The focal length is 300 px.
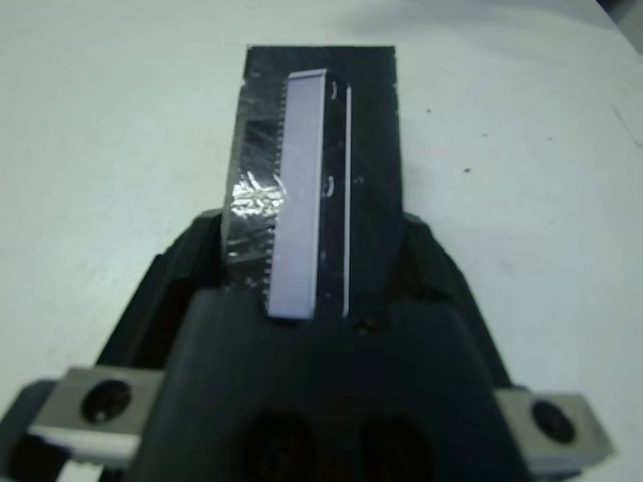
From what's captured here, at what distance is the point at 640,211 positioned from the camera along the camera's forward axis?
0.18 meters

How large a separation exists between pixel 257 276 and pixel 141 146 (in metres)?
0.14

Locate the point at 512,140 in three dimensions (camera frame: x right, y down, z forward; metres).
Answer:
(0.142, -0.070, 0.200)

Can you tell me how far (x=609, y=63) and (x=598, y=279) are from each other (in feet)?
0.72

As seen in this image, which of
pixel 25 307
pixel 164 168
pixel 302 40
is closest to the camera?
pixel 25 307

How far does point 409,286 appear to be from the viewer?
8.1 cm

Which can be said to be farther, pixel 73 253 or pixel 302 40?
pixel 302 40

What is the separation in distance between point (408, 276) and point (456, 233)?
10.4cm

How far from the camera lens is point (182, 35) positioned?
0.23m

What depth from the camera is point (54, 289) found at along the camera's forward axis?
142 millimetres

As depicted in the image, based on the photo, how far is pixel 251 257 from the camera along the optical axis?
9.2 cm

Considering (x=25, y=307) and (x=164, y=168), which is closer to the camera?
(x=25, y=307)

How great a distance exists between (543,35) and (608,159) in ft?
0.46

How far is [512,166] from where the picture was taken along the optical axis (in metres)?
0.19

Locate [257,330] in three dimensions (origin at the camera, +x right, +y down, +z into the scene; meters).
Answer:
(-0.008, 0.016, 0.052)

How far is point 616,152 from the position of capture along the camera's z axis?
19.9 cm

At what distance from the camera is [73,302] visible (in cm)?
14.0

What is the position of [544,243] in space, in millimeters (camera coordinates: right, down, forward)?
(136, 1, 167)

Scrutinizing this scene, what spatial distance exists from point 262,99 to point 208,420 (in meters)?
0.11

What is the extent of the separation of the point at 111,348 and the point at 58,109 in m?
0.21

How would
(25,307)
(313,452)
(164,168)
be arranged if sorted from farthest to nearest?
(164,168), (25,307), (313,452)

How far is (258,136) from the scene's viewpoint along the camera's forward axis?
0.11 meters

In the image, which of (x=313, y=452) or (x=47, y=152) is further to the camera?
(x=47, y=152)
